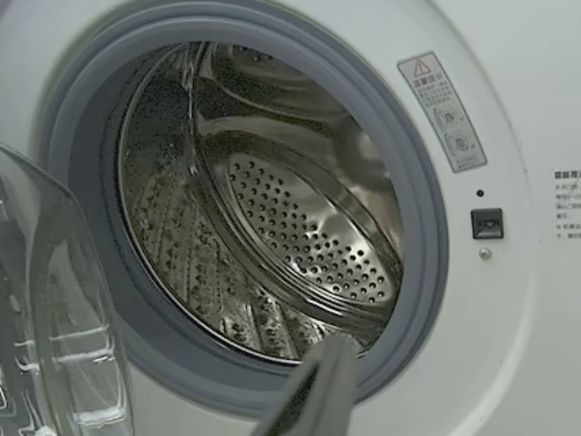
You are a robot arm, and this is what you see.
Question: Taking 39 cm as the threshold, is the spot at pixel (274, 378) beyond it from the camera? Yes or no?
Answer: yes

Question: depth check: the spot at pixel (273, 137) vs the machine located at (494, 41), which is farther
Answer: the spot at pixel (273, 137)

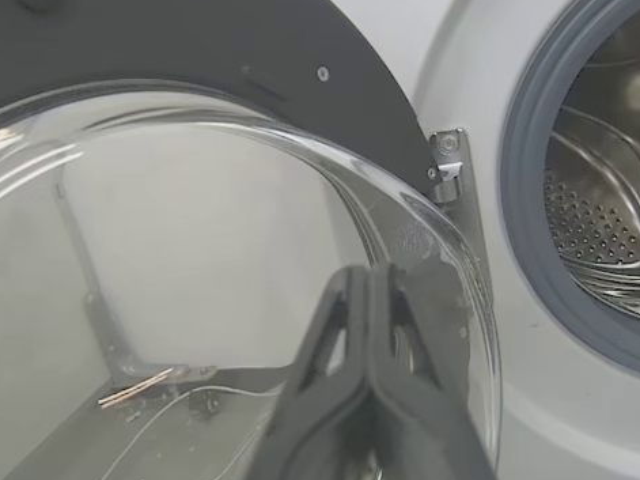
Question: Taking 100 cm as the threshold, is the spot at pixel (472, 68) beyond it from the camera? Yes or no?
Answer: no

Question: depth check: the spot at pixel (434, 108) vs the spot at pixel (46, 110), which is farther
Answer: the spot at pixel (434, 108)

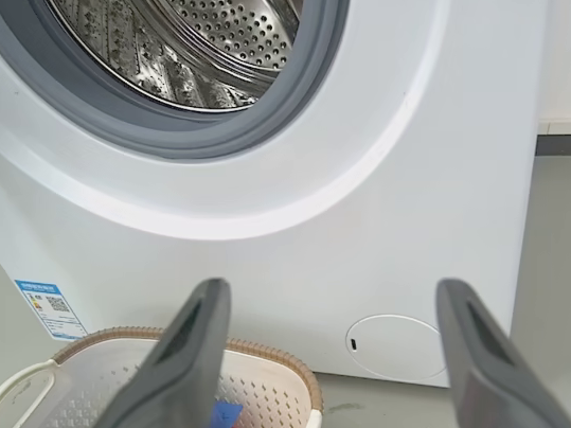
Question: Taking 20 cm as the threshold, is the spot at pixel (373, 103) beyond it from the camera? Yes or no?
Answer: yes

Question: depth check: the spot at pixel (545, 330) vs the spot at pixel (487, 118), which is farther
Answer: the spot at pixel (545, 330)

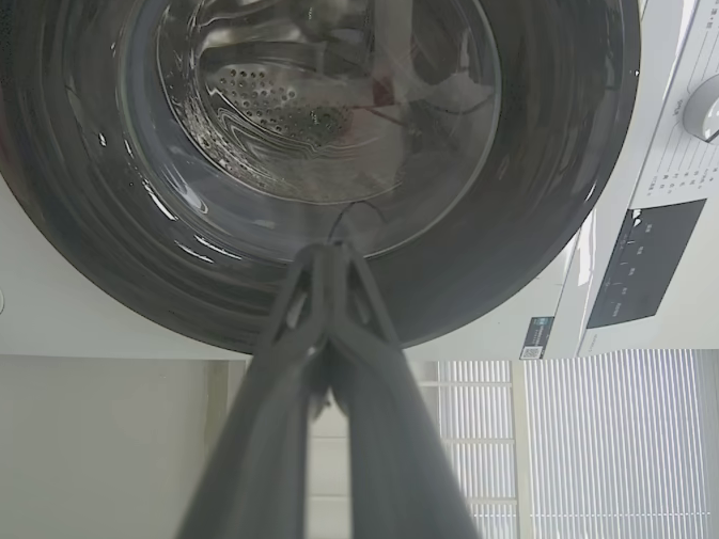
Question: Taking 30 cm as the threshold, is the door located at (56, 207) beyond it from the camera? Yes or no?
Answer: yes

Question: depth check: the spot at pixel (26, 236) vs the spot at pixel (45, 434), which is farther
Answer: the spot at pixel (45, 434)

